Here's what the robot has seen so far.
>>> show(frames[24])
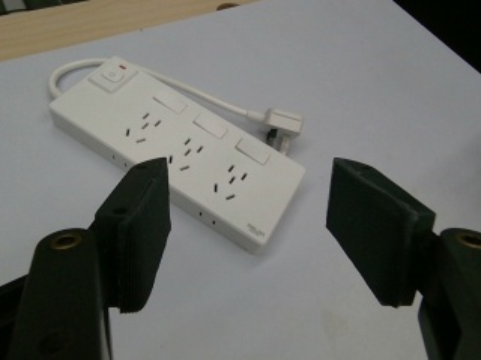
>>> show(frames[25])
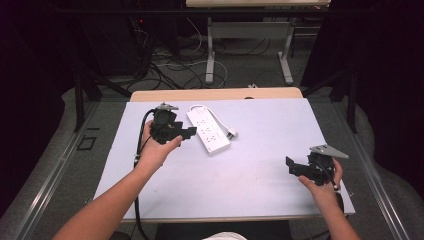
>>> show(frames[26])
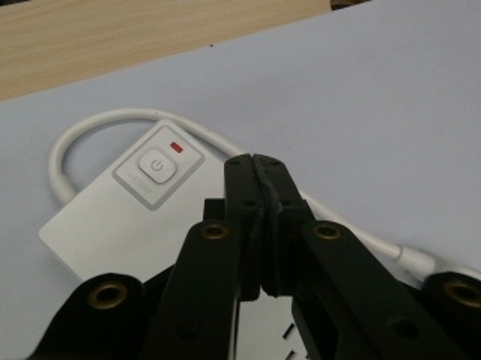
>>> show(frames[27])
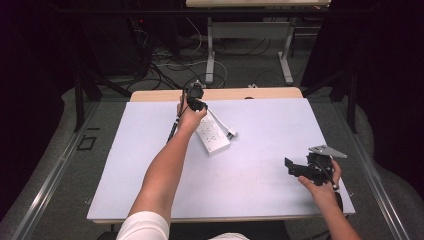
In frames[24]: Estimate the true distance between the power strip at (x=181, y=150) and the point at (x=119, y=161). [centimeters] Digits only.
5.2
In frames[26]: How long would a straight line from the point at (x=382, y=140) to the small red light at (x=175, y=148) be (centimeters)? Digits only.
12.7
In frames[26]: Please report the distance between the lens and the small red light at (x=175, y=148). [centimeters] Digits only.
16.3
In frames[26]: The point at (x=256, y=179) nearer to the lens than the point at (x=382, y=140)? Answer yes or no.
yes
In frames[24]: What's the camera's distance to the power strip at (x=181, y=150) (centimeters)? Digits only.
26.9
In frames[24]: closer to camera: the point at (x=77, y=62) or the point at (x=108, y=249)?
point at (x=108, y=249)
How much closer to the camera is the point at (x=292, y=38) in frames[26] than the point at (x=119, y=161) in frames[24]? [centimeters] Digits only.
4.0
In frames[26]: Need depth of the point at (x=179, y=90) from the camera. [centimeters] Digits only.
20.4
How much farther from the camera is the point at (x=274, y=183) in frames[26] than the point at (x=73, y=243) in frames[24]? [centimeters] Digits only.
2.1
